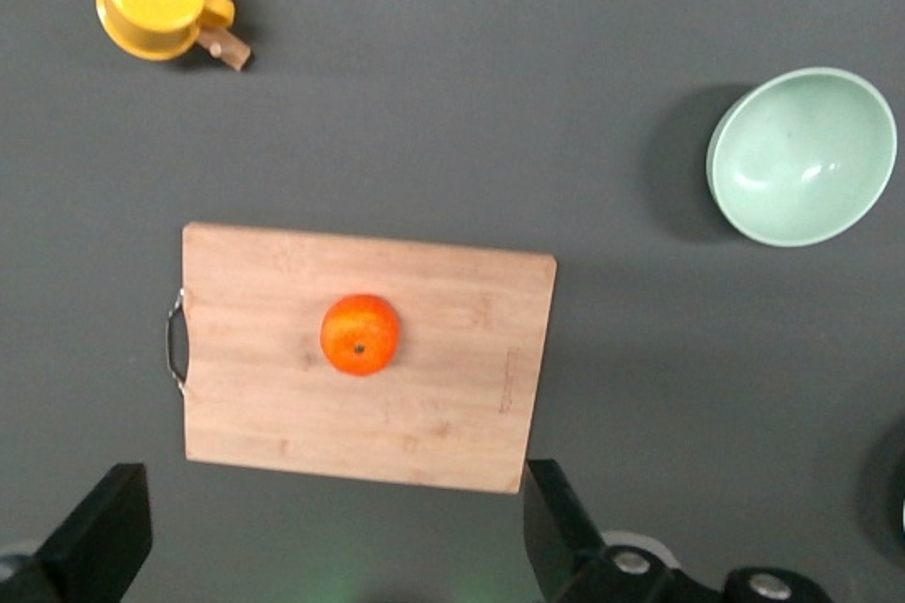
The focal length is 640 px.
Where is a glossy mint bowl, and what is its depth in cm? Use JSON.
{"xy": [799, 158], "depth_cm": 52.9}
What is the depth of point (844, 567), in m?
0.640
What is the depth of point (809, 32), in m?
0.511
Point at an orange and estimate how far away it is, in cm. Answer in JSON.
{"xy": [362, 327], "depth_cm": 52.7}
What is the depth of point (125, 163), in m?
0.570
